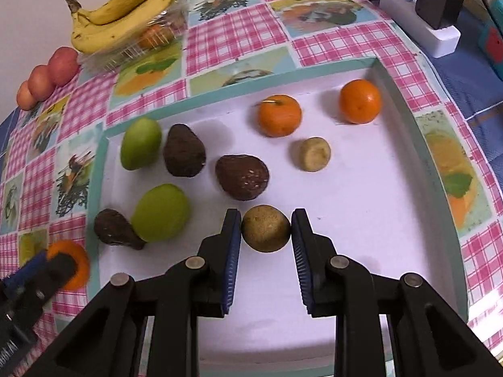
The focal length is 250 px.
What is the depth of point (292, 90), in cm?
22.0
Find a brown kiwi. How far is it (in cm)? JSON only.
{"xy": [265, 227], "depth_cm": 11.7}
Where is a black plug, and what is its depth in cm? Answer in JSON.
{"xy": [431, 17], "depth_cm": 19.6}
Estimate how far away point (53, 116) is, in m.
0.326
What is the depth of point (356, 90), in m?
0.178
